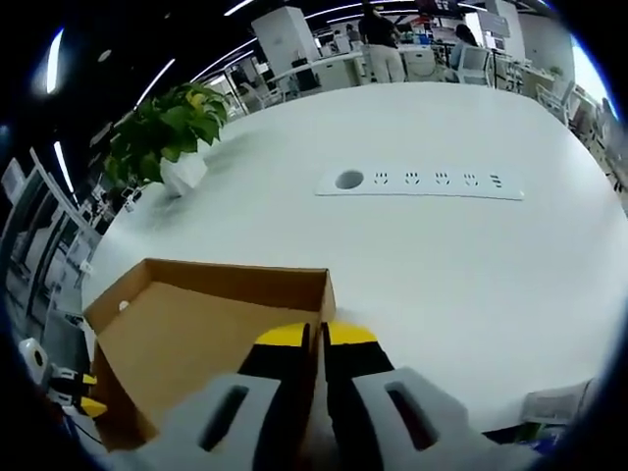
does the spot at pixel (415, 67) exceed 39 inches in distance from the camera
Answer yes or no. Yes
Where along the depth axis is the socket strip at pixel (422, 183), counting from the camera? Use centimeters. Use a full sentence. In camera coordinates, the socket strip at pixel (422, 183) has a depth of 23.4 centimeters.
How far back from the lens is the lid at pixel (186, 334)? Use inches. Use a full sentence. The distance between the lens and the lid at pixel (186, 334) is 6.1 inches.
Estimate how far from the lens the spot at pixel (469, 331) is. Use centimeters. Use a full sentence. The distance from the camera to the spot at pixel (469, 331) is 12.0 centimeters.
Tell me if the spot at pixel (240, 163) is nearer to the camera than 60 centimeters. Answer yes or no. Yes
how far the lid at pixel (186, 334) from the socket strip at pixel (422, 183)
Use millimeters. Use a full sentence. The segment joining the lid at pixel (186, 334) and the socket strip at pixel (422, 183) has a length of 319 millimeters.
